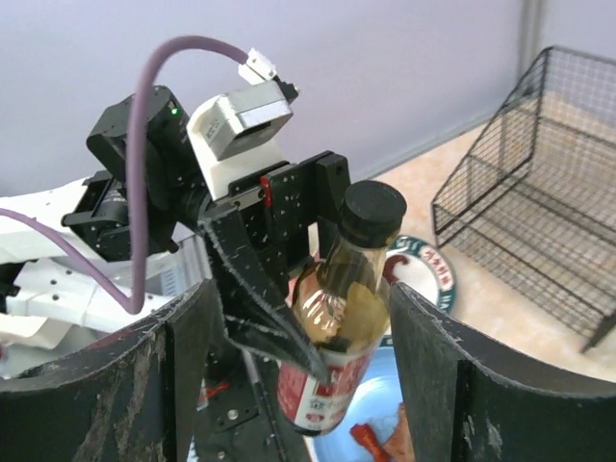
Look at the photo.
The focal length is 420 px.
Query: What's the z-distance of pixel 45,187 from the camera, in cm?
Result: 69
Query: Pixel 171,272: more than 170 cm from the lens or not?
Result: no
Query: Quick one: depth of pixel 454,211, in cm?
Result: 72
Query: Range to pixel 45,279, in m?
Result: 0.49
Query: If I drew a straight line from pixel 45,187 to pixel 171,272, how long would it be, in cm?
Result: 26
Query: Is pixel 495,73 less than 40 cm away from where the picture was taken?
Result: no
